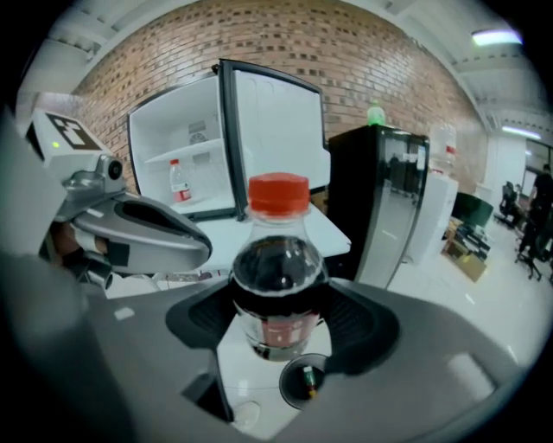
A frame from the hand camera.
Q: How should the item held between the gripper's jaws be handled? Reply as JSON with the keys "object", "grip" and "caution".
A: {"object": "clear plastic bottle with a red cap", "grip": "hold it around the body with gentle, even pressure", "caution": "keep it upright and avoid squeezing hard, as the plastic may crumple"}
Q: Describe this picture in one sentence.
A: A gripper holds a clear bottle with a red cap in front of an open white fridge that has another bottle inside, in a room with a brick wall and a black cabinet-like appliance.
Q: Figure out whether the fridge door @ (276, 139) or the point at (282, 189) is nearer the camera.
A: the point at (282, 189)
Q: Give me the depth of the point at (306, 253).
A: approximately 7.1 cm
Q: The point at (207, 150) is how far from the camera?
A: approximately 50.5 cm
